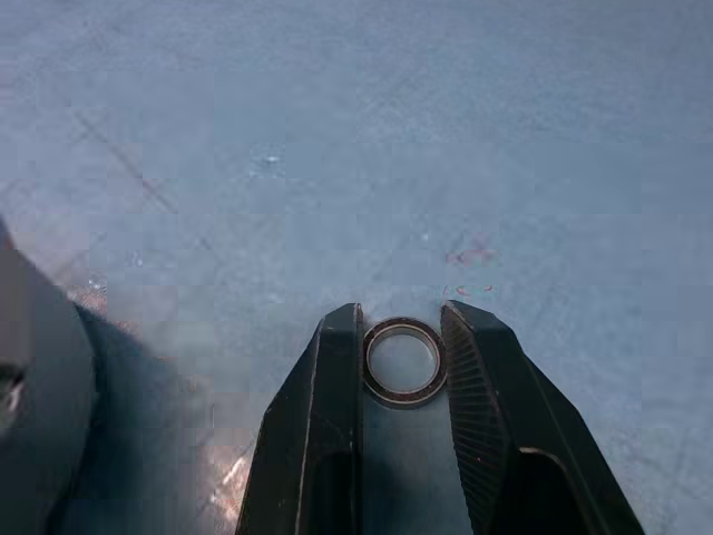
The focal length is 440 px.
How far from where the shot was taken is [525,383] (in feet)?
0.228

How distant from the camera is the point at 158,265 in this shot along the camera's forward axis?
11.9cm

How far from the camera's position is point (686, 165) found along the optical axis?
140 millimetres

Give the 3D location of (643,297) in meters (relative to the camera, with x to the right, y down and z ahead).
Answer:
(0.077, 0.008, 0.115)

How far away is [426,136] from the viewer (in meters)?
0.149

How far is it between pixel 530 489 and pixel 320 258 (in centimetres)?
7.6

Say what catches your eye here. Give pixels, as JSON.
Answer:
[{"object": "small ring", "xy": [403, 360]}]

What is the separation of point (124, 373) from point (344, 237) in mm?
66

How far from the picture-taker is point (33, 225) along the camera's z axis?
12.6 centimetres

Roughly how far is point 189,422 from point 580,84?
0.174 metres

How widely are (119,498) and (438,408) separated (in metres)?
0.068

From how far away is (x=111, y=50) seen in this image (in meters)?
0.173

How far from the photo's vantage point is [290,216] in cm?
13.0

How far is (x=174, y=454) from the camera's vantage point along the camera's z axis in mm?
92

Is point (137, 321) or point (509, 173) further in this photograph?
point (509, 173)

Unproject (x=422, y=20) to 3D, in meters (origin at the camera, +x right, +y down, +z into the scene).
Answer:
(0.030, -0.103, 0.183)

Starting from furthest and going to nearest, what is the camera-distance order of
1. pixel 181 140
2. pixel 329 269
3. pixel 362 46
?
pixel 362 46, pixel 181 140, pixel 329 269

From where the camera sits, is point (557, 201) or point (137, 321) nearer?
point (137, 321)
